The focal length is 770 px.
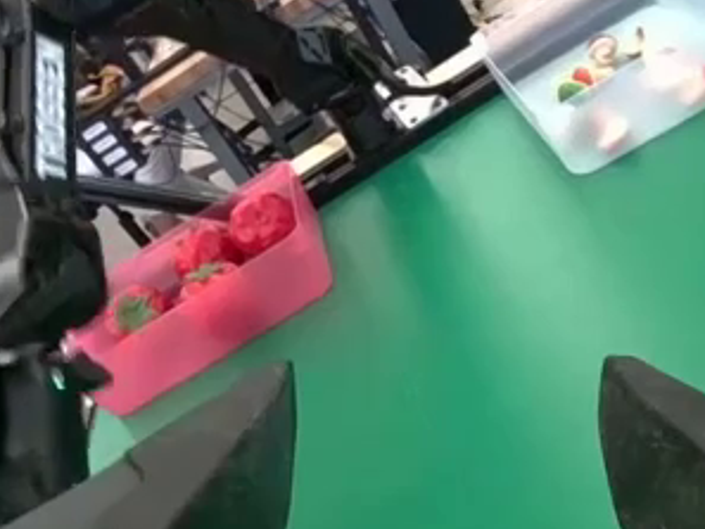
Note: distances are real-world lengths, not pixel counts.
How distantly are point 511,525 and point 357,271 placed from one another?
0.330 m

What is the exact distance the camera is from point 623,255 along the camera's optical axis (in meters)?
0.505

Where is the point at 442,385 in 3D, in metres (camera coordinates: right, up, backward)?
(0.059, -0.079, -0.505)

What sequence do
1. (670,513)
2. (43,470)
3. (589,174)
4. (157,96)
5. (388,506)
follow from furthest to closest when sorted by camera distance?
(157,96) → (589,174) → (388,506) → (43,470) → (670,513)

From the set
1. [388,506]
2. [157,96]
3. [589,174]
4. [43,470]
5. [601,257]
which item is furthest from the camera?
[157,96]

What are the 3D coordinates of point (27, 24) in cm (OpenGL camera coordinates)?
(-19.3, 14.3, -46.7)

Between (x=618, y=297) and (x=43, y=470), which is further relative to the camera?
(x=618, y=297)

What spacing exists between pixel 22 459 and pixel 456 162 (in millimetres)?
491

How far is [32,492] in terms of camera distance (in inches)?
14.59

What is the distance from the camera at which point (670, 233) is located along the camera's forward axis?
0.496 m

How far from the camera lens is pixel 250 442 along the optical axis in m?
0.081

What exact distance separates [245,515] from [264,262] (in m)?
0.583

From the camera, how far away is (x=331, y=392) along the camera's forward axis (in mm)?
568

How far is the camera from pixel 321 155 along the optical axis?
35.17 inches

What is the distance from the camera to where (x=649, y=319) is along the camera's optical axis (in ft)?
1.470

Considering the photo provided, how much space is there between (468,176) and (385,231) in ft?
0.299

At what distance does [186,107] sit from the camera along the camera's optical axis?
2.340 m

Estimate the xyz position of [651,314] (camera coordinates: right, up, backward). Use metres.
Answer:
(0.176, -0.029, -0.450)

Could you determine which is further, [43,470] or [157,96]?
[157,96]

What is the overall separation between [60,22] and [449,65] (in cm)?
51.9

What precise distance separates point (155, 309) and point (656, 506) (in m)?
0.679

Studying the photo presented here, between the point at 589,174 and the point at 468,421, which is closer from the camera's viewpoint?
the point at 468,421

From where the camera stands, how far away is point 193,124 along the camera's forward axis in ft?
7.878
